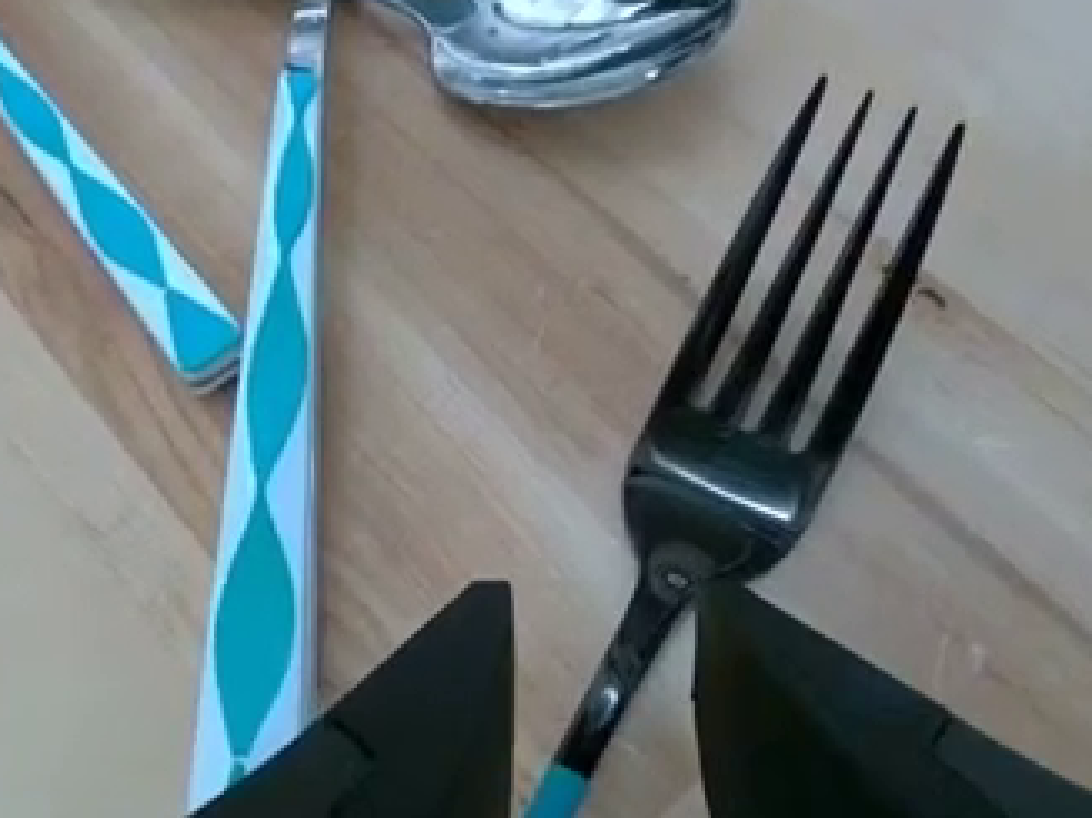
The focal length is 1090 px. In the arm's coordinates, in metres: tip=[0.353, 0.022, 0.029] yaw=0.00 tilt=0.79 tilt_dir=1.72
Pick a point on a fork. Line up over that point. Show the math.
Fork: at (716, 479)
Where the gripper would land: (630, 683)
Gap right in the picture ≈ 0.013 m
Gap up in the picture ≈ 0.026 m
Picture right, in the arm's axes = (cos(yaw), sin(yaw)) = (cos(0.00), sin(0.00)) = (1.000, 0.000)
Picture up, in the arm's axes = (-sin(yaw), cos(yaw)) = (0.000, 1.000)
Move = gap right × picture right + gap up × picture up = 0.013 × (1.000, 0.000) + 0.026 × (0.000, 1.000) = (0.013, 0.026) m
Target = tip + move = (0.353, 0.022) + (0.013, 0.026) = (0.366, 0.048) m
Distance to move = √(0.013² + 0.026²) = 0.029 m
Already lined up (within 0.02 m)? 0.029 ≥ 0.02, so no
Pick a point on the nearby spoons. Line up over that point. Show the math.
Nearby spoons: at (579, 25)
Where the gripper would land: (630, 683)
Gap right in the picture ≈ -0.002 m
Gap up in the picture ≈ 0.092 m
Picture right, in the arm's axes = (cos(yaw), sin(yaw)) = (cos(0.00), sin(0.00)) = (1.000, 0.000)
Picture up, in the arm's axes = (-sin(yaw), cos(yaw)) = (0.000, 1.000)
Move = gap right × picture right + gap up × picture up = -0.002 × (1.000, 0.000) + 0.092 × (0.000, 1.000) = (-0.002, 0.092) m
Target = tip + move = (0.353, 0.022) + (-0.002, 0.092) = (0.351, 0.114) m
Distance to move = √((-0.002)² + 0.092²) = 0.092 m
Already lined up (within 0.02 m)? 0.092 ≥ 0.02, so no
